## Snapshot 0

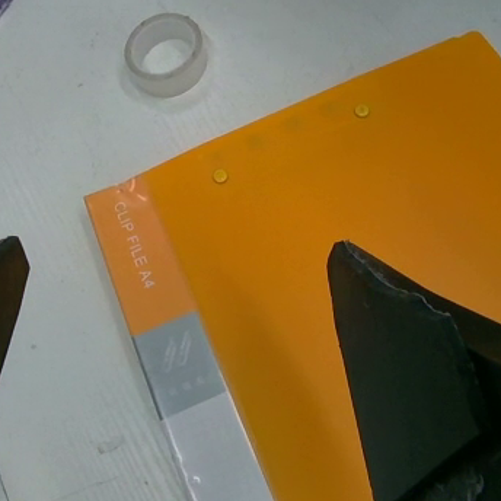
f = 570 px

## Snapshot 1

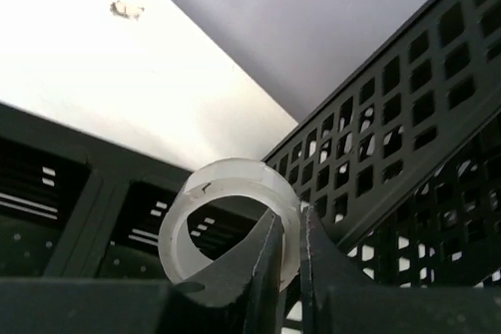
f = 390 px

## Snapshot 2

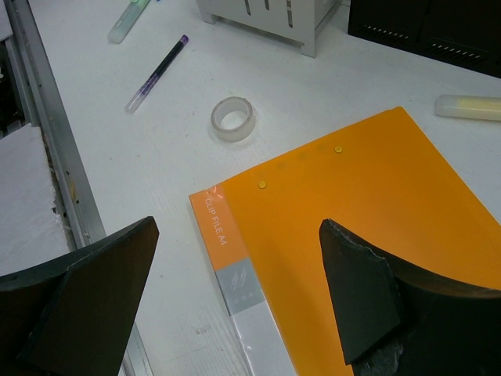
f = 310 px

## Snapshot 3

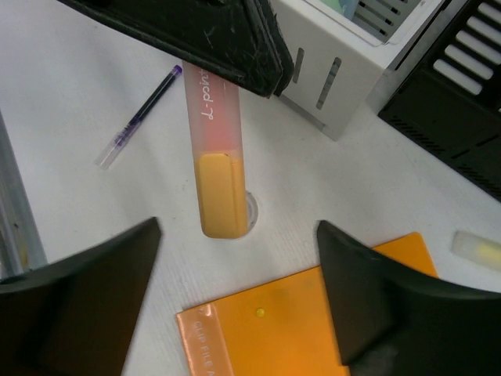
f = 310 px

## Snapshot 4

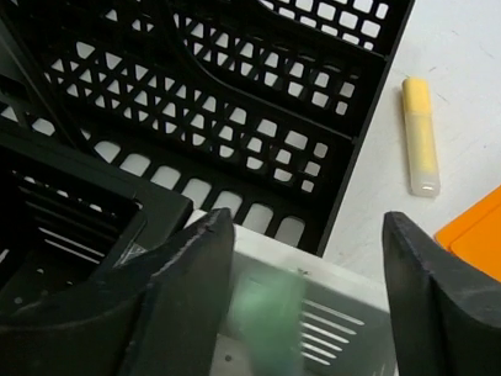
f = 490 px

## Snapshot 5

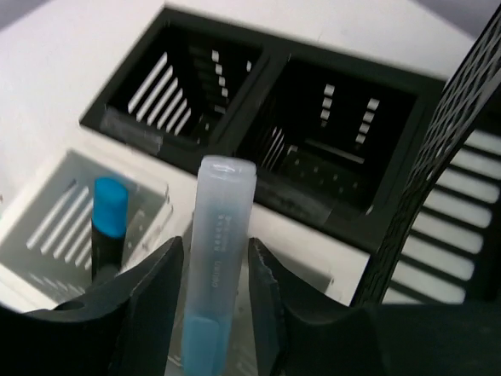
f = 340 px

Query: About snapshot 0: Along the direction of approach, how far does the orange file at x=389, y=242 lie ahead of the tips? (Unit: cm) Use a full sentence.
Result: Ignoring sideways offset, the orange file at x=389, y=242 is ahead of the fingertips along the tool axis by 8.0 cm.
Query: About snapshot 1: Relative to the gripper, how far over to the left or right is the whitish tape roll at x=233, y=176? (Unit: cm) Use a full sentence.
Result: To line the gripper up with the whitish tape roll at x=233, y=176, it needs to move 1.8 cm to the left.
